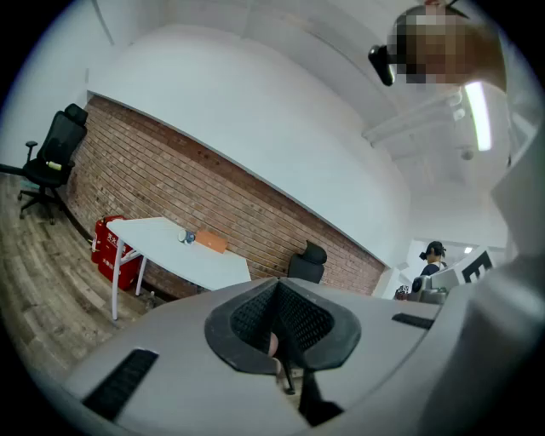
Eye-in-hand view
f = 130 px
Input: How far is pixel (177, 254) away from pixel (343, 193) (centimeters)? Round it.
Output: 147cm
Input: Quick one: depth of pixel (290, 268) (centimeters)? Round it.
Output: 95cm
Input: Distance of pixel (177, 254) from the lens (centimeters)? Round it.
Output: 54cm
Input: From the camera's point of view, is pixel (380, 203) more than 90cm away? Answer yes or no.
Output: yes
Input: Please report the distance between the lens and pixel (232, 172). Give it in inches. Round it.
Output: 41in
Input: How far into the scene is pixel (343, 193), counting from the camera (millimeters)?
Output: 1251mm
